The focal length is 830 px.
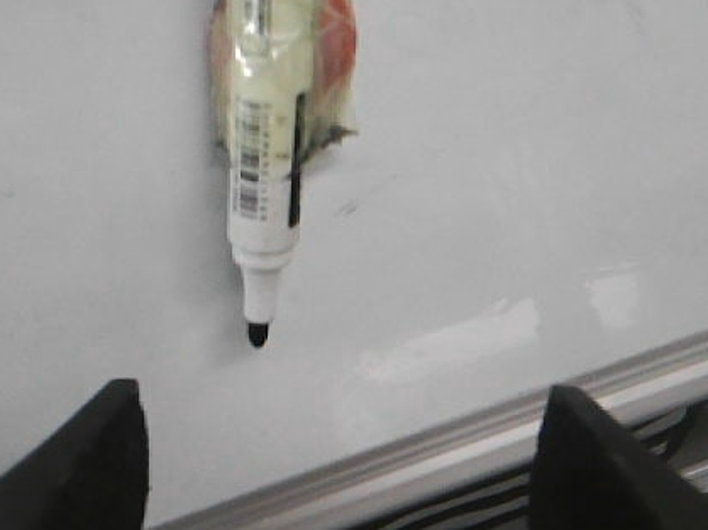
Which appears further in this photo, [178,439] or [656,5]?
[178,439]

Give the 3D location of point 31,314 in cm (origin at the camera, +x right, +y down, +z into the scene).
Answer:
(-7.4, 1.1, 19.2)

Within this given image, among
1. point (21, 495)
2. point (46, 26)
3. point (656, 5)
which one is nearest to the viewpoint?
point (21, 495)

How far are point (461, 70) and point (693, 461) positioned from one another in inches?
19.50

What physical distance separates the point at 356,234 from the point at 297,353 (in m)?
0.035

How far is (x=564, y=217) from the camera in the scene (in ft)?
0.708

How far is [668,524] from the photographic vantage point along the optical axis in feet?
0.273

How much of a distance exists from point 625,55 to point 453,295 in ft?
0.240

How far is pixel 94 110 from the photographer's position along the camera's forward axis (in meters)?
0.176

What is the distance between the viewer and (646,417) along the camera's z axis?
0.241 meters

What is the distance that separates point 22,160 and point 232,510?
0.108m

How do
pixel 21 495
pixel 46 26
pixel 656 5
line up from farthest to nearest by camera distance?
pixel 656 5
pixel 46 26
pixel 21 495

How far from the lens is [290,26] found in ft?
0.506

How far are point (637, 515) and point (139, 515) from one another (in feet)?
0.209

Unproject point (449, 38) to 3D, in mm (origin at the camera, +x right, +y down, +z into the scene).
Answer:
(22, -52, 187)

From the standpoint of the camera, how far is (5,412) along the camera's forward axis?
202 mm

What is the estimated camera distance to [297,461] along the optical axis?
22.9cm

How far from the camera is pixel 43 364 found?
199 mm

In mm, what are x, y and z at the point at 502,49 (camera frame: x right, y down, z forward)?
(34, -50, 192)

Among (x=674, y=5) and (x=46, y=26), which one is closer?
(x=46, y=26)

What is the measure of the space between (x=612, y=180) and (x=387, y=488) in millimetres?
102

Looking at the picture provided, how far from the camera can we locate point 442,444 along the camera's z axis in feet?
0.769

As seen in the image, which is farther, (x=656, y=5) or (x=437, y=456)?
(x=437, y=456)
